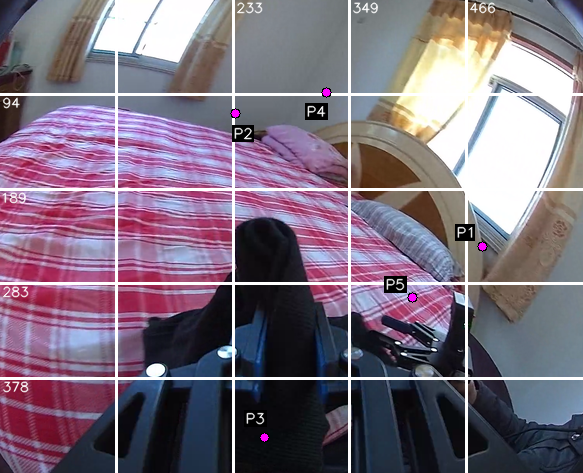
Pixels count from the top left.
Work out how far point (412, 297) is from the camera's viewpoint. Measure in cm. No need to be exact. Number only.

57

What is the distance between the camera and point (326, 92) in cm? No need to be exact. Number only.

195

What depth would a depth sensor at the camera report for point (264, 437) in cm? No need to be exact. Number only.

7

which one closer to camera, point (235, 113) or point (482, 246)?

point (482, 246)

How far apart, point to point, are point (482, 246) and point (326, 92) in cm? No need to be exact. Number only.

185

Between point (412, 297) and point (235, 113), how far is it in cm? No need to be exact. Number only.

229

